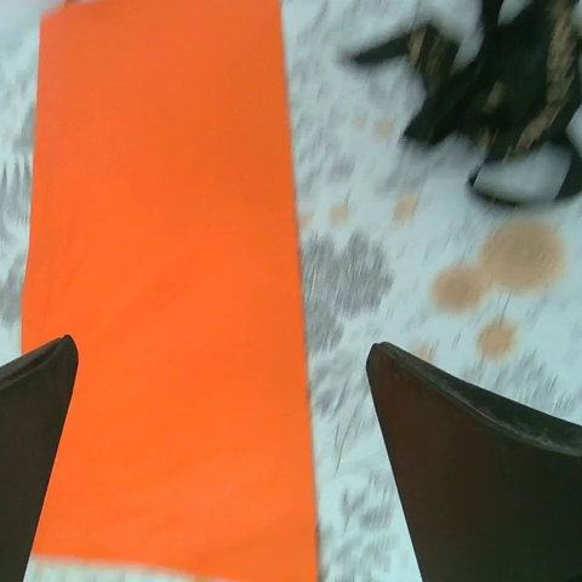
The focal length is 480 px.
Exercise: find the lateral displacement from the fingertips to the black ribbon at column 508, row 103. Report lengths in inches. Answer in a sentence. The lateral offset of the black ribbon at column 508, row 103 from the gripper fingertips is 6.9 in to the right.
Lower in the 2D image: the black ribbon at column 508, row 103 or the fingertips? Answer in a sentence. The fingertips are lower in the 2D image.
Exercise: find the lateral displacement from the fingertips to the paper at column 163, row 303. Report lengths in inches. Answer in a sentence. The lateral offset of the paper at column 163, row 303 from the gripper fingertips is 2.1 in to the left.
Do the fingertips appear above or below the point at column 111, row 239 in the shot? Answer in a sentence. The fingertips appear below the point at column 111, row 239 in the shot.
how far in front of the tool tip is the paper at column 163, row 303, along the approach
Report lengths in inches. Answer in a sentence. Projected onto the approach axis, the distance from the fingertips to the paper at column 163, row 303 comes to 6.7 in.
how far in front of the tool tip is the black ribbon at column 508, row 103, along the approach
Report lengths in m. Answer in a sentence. Ignoring sideways offset, the black ribbon at column 508, row 103 is ahead of the fingertips along the gripper's pointing direction by 0.193 m.
